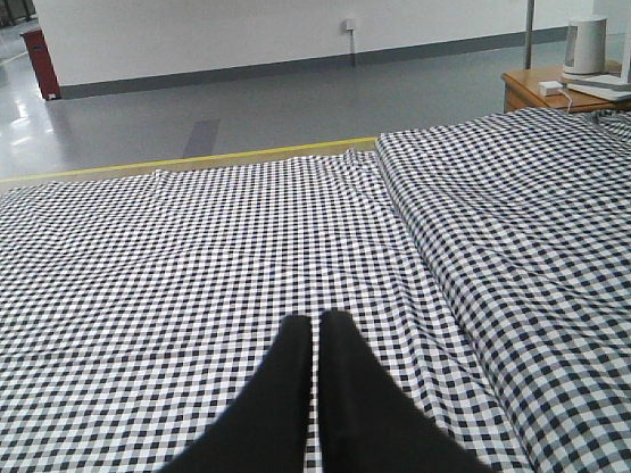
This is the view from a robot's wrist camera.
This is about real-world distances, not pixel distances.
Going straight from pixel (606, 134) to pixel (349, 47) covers 345.8 cm.
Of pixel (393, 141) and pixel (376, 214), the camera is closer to pixel (376, 214).
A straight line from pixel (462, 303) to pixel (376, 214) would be 38.7 cm long.
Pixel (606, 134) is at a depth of 117.5 cm.
